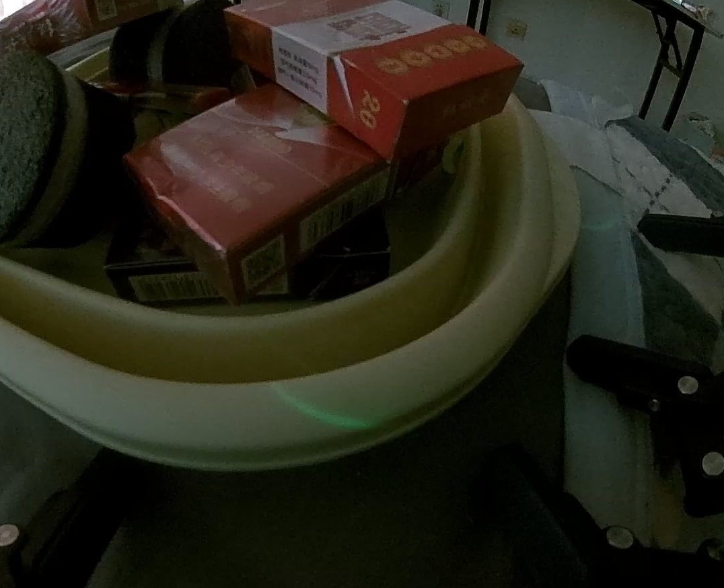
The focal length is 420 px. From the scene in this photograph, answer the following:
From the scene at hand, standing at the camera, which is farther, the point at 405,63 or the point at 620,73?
the point at 620,73

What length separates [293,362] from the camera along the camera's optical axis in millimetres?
102

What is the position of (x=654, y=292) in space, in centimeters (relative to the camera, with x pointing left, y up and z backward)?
(-17.9, 0.6, -20.9)

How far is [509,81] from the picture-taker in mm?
125

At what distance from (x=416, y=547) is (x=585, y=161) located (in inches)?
8.77

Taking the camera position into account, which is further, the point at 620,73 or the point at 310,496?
the point at 620,73

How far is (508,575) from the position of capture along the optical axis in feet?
0.383

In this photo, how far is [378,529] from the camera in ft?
0.413

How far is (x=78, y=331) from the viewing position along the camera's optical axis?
0.308ft

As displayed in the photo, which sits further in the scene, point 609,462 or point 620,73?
point 620,73

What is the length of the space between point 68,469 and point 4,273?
0.076m

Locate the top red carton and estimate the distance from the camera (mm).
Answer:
[371,70], 109 mm

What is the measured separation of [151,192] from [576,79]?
2.115 metres

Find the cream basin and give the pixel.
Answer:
(249,399)

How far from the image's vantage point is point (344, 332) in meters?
0.107

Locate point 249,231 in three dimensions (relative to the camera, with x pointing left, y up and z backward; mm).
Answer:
(30, 17, -110)

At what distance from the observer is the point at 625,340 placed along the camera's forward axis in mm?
188

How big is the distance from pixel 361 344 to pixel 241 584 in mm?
87

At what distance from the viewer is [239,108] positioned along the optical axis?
13.5cm
